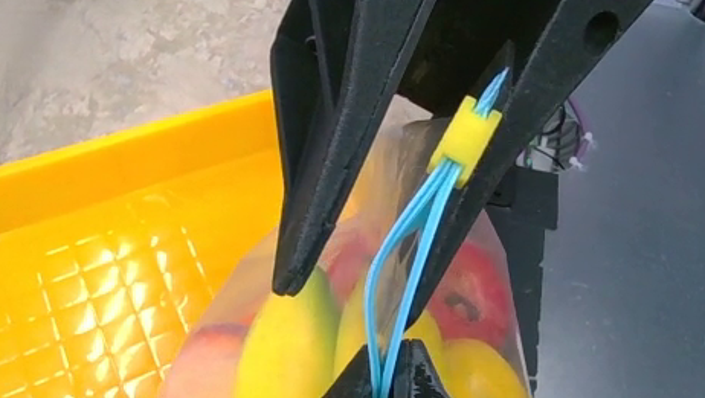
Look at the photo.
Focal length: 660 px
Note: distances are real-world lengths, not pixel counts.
1. Based on this photo, what's the distance between point column 397, row 395 and point column 414, row 176?
2.9 in
2. What is the depth value of point column 104, row 357?
19.5 in
3. checking depth order, point column 612, row 61 or point column 397, row 395 nearer the camera?
point column 397, row 395
4. depth check: point column 414, row 176 vs point column 54, row 269, which is farther
point column 54, row 269
